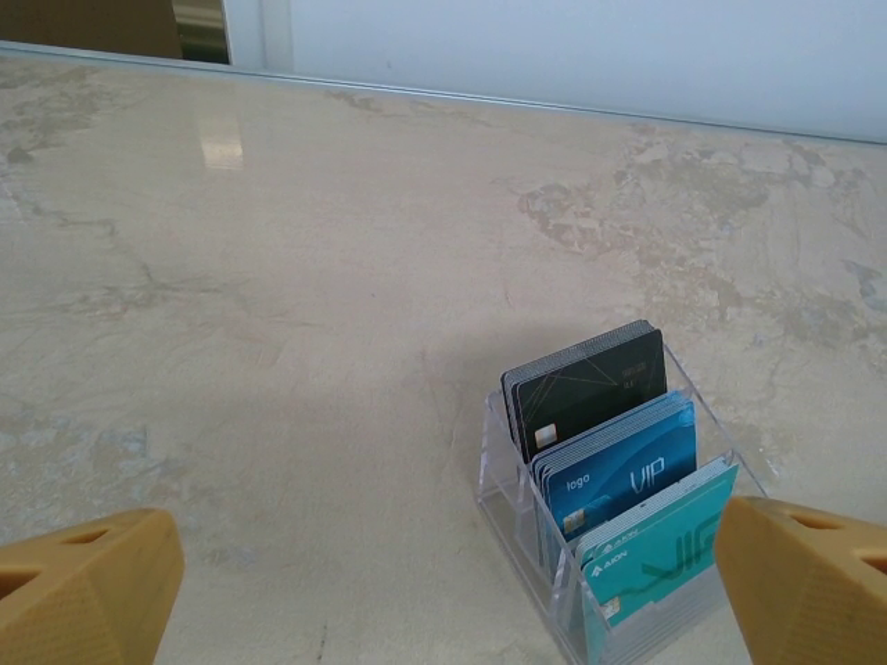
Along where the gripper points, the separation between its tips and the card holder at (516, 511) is 106 millimeters.
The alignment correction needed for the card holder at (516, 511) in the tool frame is 32 millimeters right and 101 millimeters down.
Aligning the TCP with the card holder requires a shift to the right.
